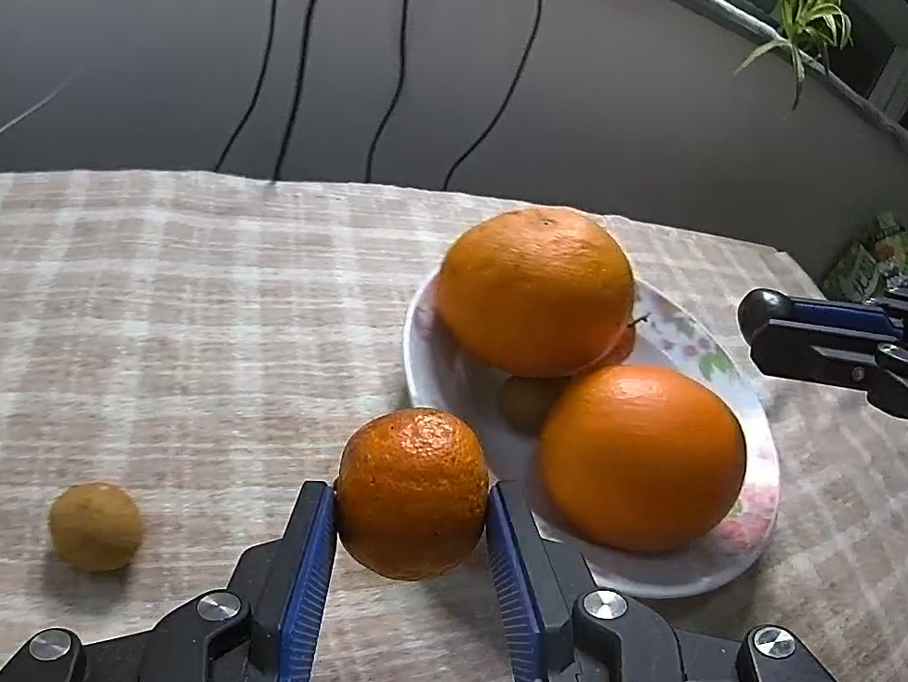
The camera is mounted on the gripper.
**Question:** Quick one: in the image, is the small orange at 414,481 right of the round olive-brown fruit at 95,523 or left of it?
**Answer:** right

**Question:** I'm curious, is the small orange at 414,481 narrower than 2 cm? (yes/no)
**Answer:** no

